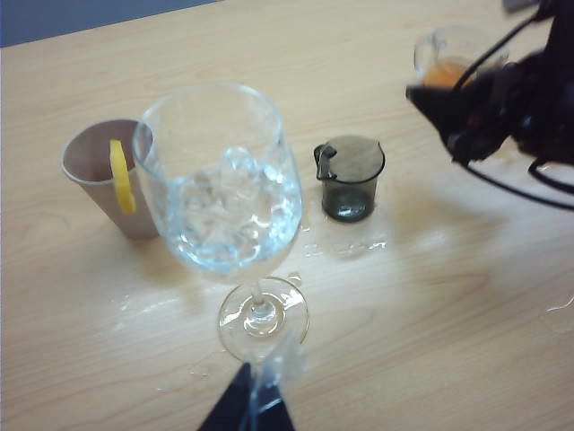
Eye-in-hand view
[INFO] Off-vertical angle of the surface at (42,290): 90 deg
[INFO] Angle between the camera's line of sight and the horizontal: 53 deg
